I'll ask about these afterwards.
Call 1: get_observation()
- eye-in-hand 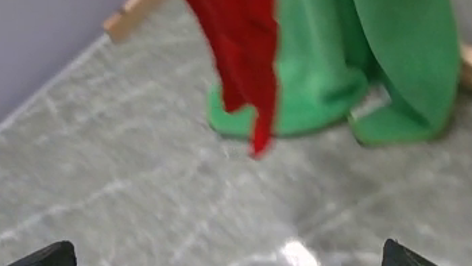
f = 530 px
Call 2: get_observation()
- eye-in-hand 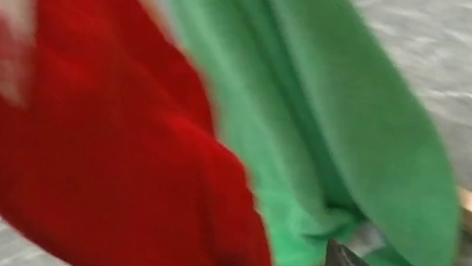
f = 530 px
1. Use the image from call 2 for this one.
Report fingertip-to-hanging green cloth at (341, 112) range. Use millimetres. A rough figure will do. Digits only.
179
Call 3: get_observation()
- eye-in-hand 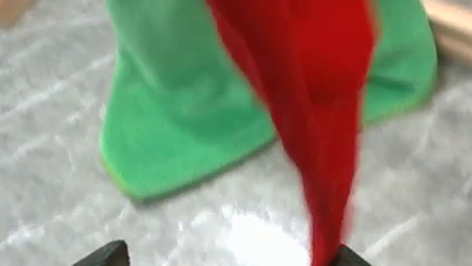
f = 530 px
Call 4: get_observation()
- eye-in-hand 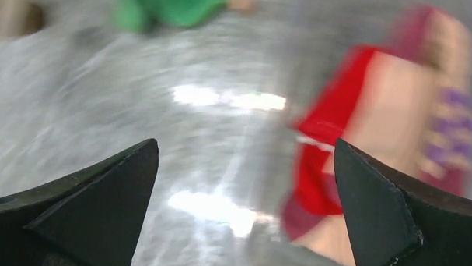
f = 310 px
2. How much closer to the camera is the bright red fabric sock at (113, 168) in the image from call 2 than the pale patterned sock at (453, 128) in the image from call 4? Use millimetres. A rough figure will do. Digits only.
137
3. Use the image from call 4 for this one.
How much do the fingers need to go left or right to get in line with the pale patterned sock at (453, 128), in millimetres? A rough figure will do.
right by 155
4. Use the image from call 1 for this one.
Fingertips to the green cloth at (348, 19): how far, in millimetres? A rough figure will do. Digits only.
305
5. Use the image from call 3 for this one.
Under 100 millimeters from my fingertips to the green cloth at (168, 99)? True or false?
false
